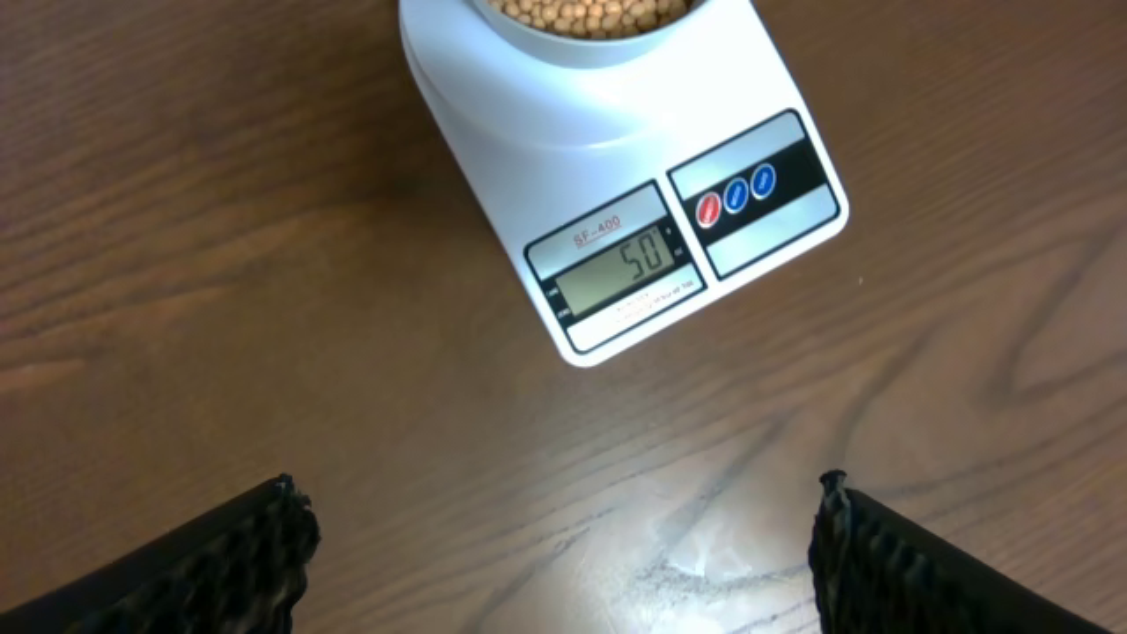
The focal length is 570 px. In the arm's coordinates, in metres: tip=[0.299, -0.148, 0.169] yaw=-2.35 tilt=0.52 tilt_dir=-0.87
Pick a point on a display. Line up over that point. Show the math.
Display: pixel (629, 259)
Spot straight below the gripper: (545, 414)
Offset right in the picture: about 0.035 m
Offset up in the picture: about 0.071 m
Picture right, in the arm's axes = (cos(yaw), sin(yaw)) = (cos(-2.35), sin(-2.35)) = (-0.703, -0.711)
Picture up, in the arm's axes = (-sin(yaw), cos(yaw)) = (0.711, -0.703)
Move = offset right * picture right + offset up * picture up = 0.035 * (-0.703, -0.711) + 0.071 * (0.711, -0.703) = (0.026, -0.075) m
Goal = tip + move = (0.299, -0.148) + (0.026, -0.075) = (0.325, -0.223) m
Distance to move = sqrt(0.026^2 + (-0.075)^2) = 0.079 m
Lined up to begin with (within 0.02 m)? 0.079 >= 0.02, so no
